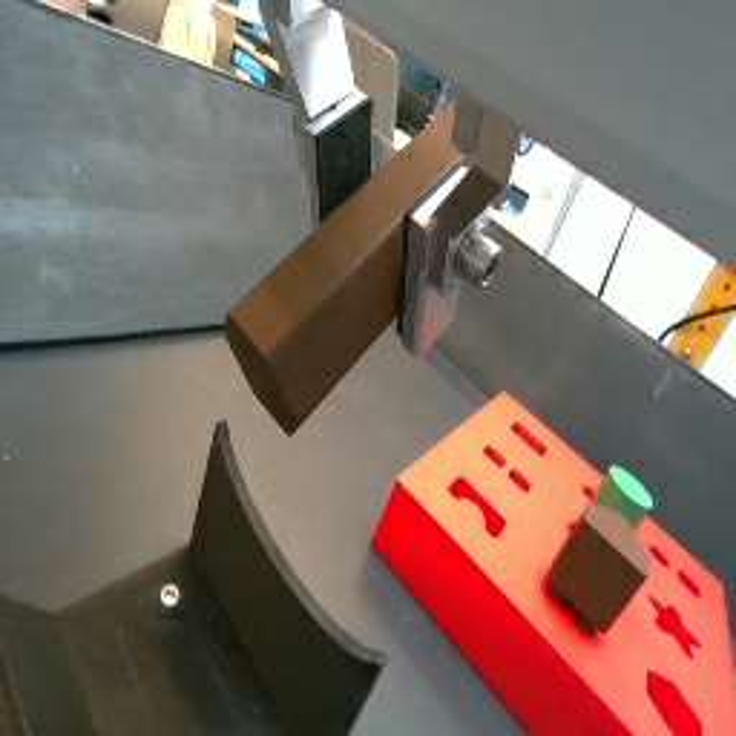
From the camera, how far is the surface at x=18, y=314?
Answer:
12.2 inches.
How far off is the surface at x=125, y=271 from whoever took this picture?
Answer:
14.5 inches.
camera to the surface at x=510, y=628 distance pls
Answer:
10.7 inches.
